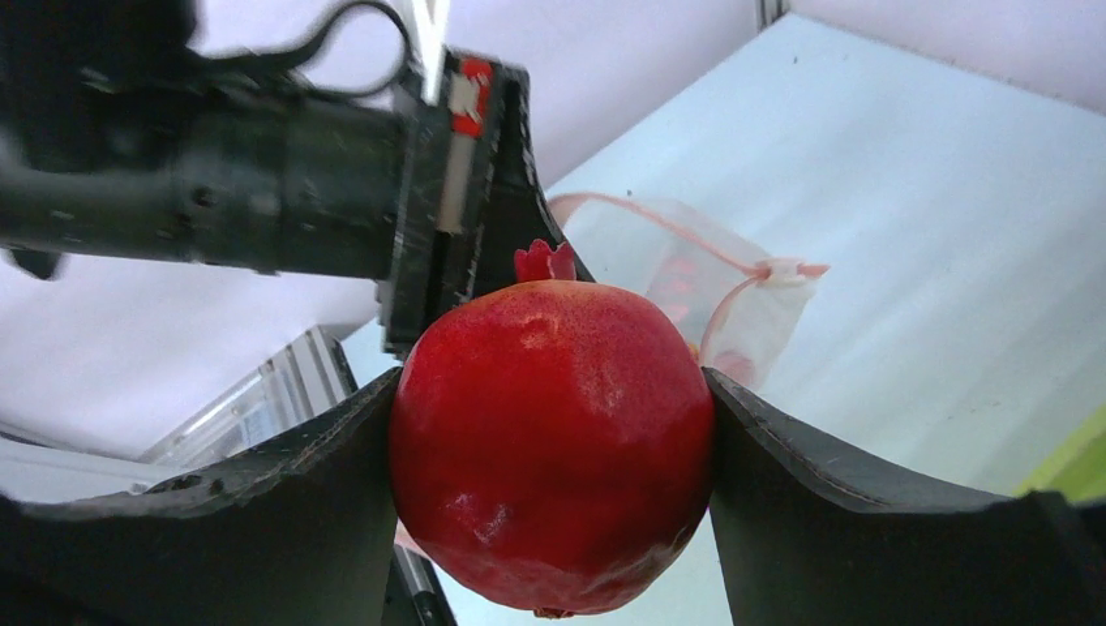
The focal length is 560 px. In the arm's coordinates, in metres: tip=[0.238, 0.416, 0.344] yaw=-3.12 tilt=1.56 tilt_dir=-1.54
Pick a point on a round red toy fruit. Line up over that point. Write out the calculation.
Round red toy fruit: pixel (551, 446)
Going straight down, the gripper lands at: (555, 379)
Gap right in the picture ≈ 0.012 m
Gap up in the picture ≈ -0.035 m
Picture right, in the arm's axes = (cos(yaw), sin(yaw)) = (cos(-3.12), sin(-3.12)) = (-1.000, -0.022)
Picture up, in the arm's axes = (-sin(yaw), cos(yaw)) = (0.022, -1.000)
Move = gap right * picture right + gap up * picture up = 0.012 * (-1.000, -0.022) + (-0.035) * (0.022, -1.000) = (-0.013, 0.035) m
Goal = tip + move = (0.238, 0.416) + (-0.013, 0.035) = (0.225, 0.451) m
Length of the move = sqrt((-0.013)^2 + 0.035^2) = 0.037 m
Lined up before the move (within 0.02 m)? 0.037 >= 0.02, so no
